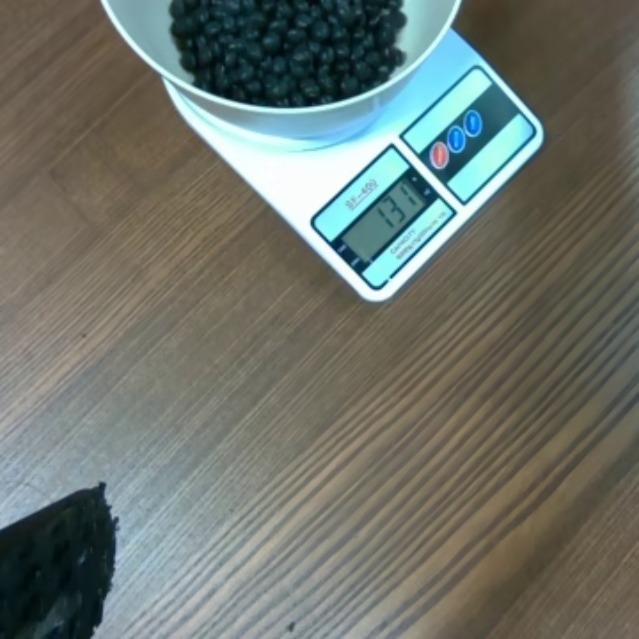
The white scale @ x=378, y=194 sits 25.6 centimetres from the gripper's fingertips.
